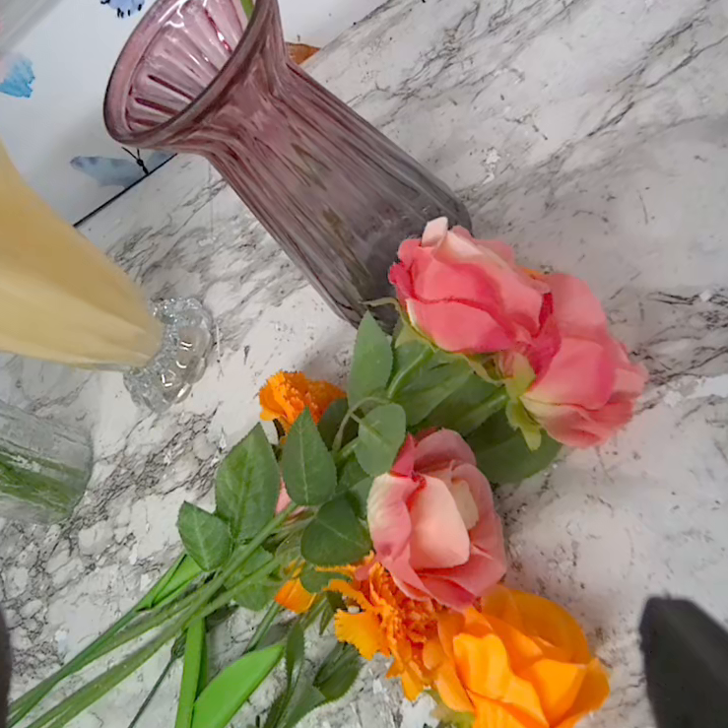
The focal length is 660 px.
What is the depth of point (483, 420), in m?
0.324
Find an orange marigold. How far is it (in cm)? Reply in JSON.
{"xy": [392, 624], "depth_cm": 29.1}
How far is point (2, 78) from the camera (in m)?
0.633
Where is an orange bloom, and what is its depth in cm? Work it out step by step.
Pixel: (516, 669)
Opposite edges: (459, 711), (584, 637)
Apparent size = √((584 - 459)² + (711 - 637)²) = 145 px
Real size ≈ 5.9 cm
Distance from the camera = focal length · real size / apparent size = 660 · 5.9 / 145 = 26.9 cm
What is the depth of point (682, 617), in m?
0.091
